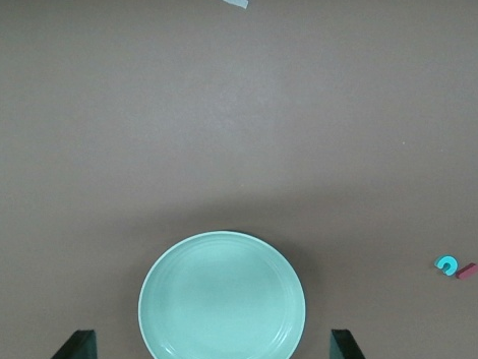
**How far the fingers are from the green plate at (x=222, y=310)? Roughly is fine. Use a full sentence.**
From the fingertips, the distance to the green plate at (x=222, y=310) comes to 33 cm.

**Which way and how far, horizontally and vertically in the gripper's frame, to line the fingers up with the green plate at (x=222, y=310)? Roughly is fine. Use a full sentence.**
The sideways and vertical offset from the gripper's axis to the green plate at (x=222, y=310) is 1 cm left and 12 cm down.

